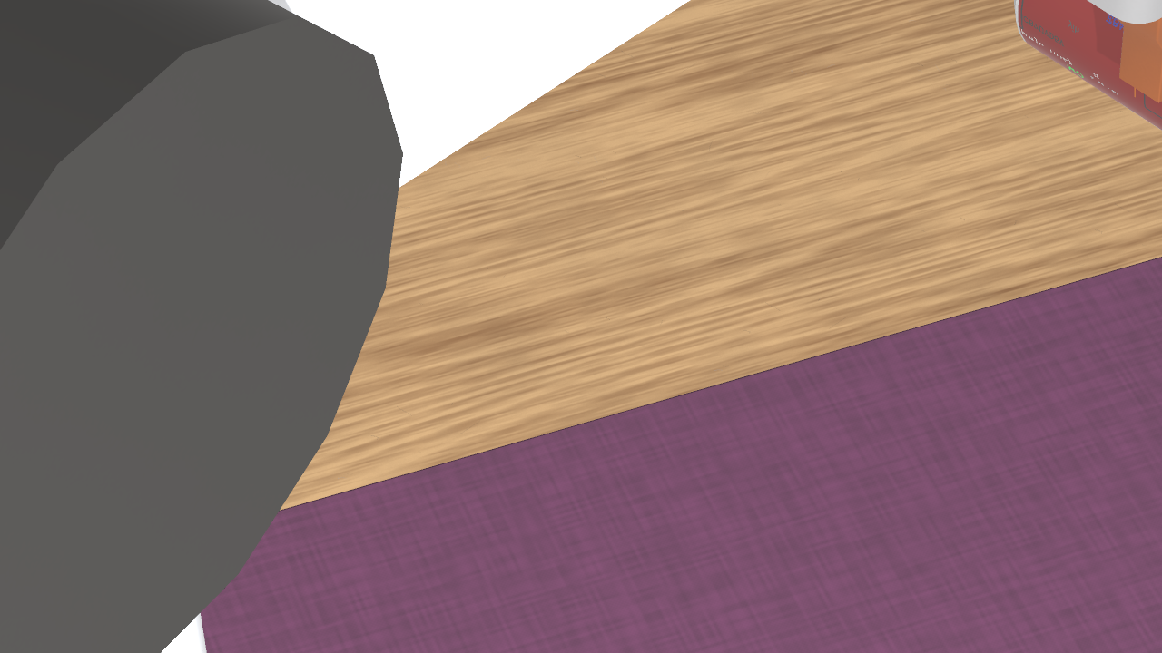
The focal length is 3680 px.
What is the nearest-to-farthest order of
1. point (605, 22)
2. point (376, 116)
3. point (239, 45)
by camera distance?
point (239, 45) → point (376, 116) → point (605, 22)

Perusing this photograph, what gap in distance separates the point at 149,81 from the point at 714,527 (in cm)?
70.3

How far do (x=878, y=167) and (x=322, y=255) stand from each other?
5.896 feet

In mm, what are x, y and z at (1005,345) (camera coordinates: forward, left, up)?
(1180, -136, -6)

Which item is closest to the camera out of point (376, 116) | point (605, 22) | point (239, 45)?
point (239, 45)

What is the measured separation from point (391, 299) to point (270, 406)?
1.696 meters

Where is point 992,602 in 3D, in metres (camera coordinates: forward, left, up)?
(1.110, -0.124, -0.083)

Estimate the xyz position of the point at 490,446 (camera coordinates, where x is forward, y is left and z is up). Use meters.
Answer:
(2.120, 0.052, -0.069)

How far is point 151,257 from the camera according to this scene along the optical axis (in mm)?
456

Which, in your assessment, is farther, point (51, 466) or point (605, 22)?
point (605, 22)

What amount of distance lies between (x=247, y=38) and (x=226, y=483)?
0.247 ft

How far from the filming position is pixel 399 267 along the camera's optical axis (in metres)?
2.214

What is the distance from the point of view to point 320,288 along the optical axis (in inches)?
19.60

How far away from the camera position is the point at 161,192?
1.479 ft

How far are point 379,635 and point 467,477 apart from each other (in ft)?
0.218

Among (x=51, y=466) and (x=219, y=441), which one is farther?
(x=219, y=441)

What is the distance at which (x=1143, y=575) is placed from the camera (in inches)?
43.99

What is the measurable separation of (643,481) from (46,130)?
2.351 feet

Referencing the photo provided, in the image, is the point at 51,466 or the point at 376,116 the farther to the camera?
the point at 376,116

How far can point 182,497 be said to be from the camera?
492 millimetres

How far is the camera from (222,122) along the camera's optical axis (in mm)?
456

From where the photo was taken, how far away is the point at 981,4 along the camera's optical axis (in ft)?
7.796

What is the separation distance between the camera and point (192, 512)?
19.53 inches
